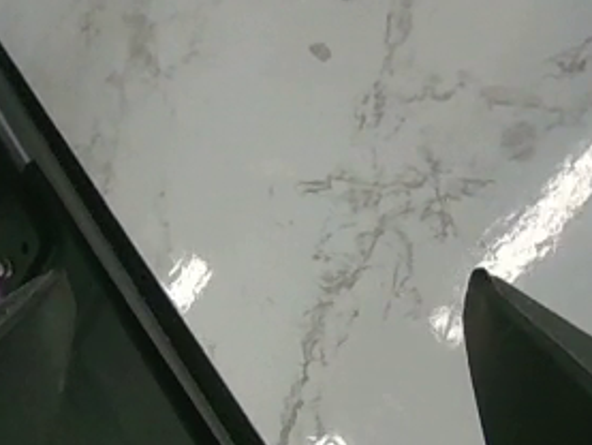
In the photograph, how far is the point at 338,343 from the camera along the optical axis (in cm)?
33.3

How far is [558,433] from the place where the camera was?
105mm

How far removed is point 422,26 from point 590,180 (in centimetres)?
8.4

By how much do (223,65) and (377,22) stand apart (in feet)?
0.27

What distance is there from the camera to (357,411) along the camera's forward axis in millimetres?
328

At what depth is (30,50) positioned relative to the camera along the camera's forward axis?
0.46m

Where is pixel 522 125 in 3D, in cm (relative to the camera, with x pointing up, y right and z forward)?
(3.3, 7.6, 28.2)

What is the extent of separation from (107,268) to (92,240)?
0.72 inches

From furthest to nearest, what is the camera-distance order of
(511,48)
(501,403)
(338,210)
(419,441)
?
(338,210), (419,441), (511,48), (501,403)

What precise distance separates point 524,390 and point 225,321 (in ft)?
0.86

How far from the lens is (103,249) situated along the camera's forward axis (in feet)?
1.40

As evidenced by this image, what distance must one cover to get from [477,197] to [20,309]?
198 millimetres

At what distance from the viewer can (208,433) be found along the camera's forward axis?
1.252 feet

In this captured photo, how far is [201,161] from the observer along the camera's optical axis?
0.38 m

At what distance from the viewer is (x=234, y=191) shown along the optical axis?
1.203 feet

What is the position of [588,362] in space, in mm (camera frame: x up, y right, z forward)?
(-17, 35, 103)

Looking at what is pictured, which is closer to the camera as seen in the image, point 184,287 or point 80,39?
point 184,287

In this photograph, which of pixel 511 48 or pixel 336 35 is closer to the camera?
pixel 511 48

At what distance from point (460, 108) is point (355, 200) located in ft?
0.18

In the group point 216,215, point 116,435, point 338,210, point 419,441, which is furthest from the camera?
point 116,435

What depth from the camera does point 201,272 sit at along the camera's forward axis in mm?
381

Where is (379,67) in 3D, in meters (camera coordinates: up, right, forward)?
(0.059, 0.032, 0.317)

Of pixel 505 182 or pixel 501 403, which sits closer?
pixel 501 403
